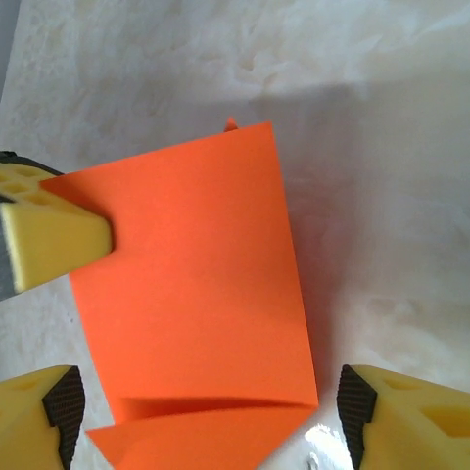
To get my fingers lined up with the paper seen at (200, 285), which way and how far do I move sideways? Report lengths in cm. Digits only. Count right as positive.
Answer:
-0.4
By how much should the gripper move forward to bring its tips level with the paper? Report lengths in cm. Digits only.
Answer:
5.4
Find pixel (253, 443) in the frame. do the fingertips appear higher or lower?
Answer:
higher
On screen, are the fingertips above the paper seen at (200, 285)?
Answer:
no
